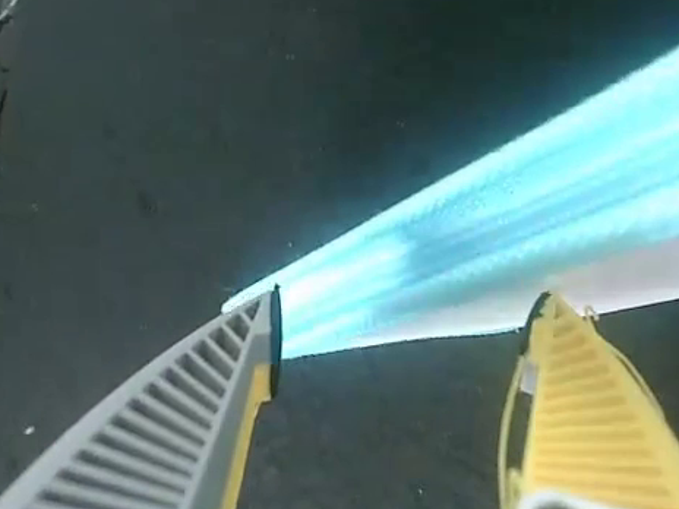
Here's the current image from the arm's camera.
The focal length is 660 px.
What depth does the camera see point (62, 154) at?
Roughly 46.7cm.

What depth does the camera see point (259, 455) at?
Roughly 36.7cm.

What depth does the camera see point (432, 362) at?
Roughly 30.6cm.

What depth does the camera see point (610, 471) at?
Roughly 8.8cm.

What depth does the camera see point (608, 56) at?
Roughly 26.0cm.

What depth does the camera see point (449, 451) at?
Roughly 30.3cm.

